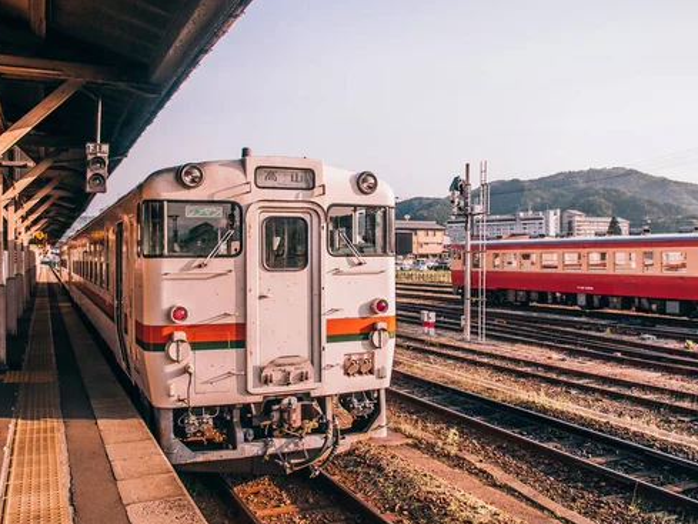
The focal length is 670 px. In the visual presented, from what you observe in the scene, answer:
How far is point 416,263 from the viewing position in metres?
73.4

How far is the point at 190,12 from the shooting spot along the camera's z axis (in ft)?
25.9

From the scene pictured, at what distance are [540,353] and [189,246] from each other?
1141cm

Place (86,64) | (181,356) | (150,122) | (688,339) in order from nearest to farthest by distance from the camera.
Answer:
(181,356), (86,64), (150,122), (688,339)

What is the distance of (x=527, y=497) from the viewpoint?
6911mm

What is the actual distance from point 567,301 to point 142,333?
22246 millimetres

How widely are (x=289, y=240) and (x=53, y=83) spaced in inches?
293

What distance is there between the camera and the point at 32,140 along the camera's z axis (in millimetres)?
14051

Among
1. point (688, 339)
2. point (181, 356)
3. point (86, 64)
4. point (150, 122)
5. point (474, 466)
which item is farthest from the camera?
point (688, 339)

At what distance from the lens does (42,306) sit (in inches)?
1064

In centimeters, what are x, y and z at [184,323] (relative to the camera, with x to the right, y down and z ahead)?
(-158, 59, 645)

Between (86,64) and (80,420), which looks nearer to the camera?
(80,420)

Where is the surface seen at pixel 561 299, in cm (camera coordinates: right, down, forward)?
(837, 146, 2684)

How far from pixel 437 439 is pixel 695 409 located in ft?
13.9

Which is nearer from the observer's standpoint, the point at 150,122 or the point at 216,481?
the point at 216,481

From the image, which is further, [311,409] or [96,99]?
[96,99]

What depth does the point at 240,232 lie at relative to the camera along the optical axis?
6.67 metres

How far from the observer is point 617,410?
34.5ft

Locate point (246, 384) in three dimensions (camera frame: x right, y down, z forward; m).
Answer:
(-1.01, 1.20, 6.58)

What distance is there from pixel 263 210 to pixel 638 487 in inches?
189

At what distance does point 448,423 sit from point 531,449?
1.57 m

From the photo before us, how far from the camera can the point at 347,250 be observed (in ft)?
23.2

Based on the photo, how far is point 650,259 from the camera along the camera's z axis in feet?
73.6
